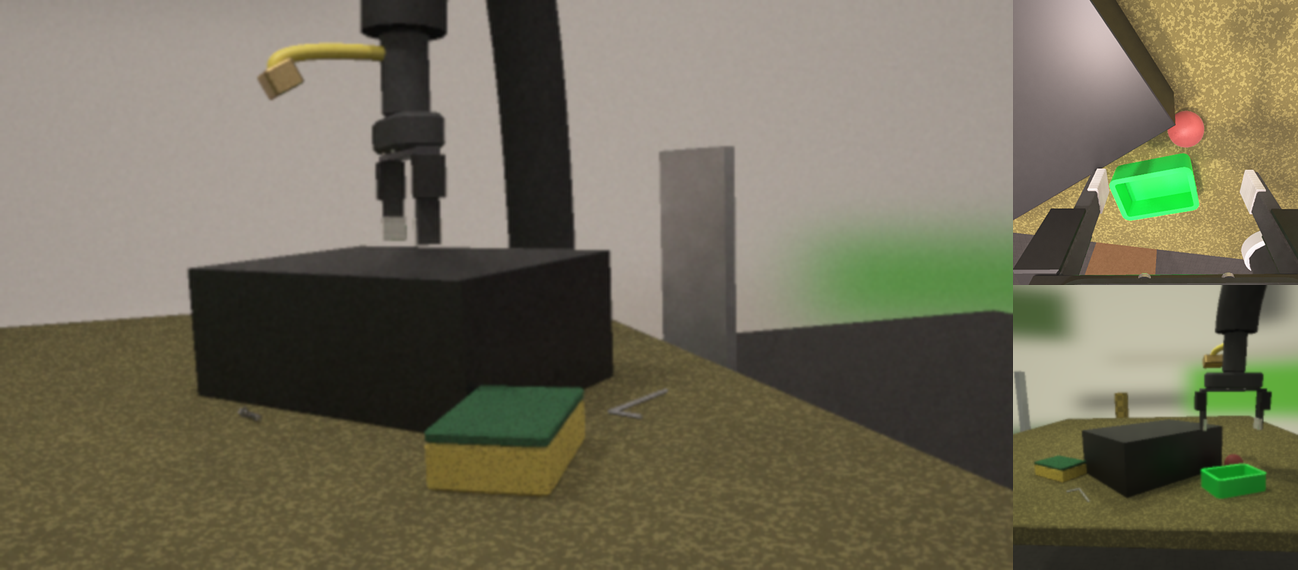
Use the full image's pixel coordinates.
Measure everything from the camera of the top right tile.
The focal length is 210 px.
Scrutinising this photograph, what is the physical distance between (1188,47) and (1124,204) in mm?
200

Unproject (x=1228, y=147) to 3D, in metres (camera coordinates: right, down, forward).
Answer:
(0.091, 0.006, 0.256)

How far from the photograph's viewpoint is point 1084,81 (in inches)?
5.29

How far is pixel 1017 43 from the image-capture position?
127mm

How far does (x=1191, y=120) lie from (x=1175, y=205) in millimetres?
121

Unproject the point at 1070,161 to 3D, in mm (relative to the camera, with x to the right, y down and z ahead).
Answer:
(-63, 14, 162)

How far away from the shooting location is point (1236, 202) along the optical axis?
0.29 metres

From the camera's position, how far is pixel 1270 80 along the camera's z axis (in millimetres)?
217

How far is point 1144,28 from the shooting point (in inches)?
8.06

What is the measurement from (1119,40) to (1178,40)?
0.10m

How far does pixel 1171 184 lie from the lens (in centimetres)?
28.3

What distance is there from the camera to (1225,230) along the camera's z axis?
321 mm

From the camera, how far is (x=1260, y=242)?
30.4 cm

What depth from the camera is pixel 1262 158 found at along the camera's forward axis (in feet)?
0.85

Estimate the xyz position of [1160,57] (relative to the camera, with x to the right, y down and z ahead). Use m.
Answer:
(0.005, -0.087, 0.215)
